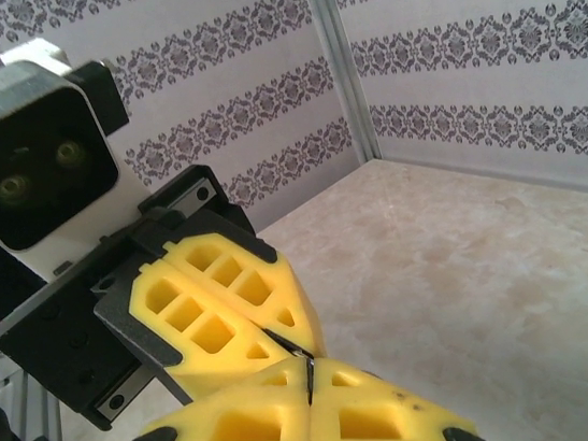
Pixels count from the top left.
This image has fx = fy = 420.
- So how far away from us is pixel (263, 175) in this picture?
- The camera is 858 millimetres from pixel (263, 175).
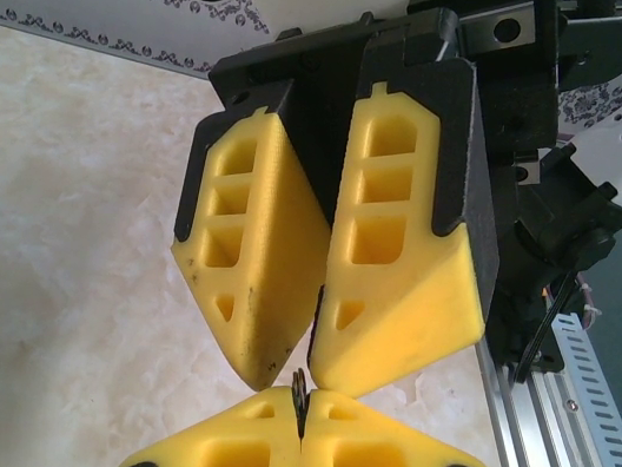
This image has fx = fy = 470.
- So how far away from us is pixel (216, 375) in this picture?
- The camera is 333 millimetres from pixel (216, 375).
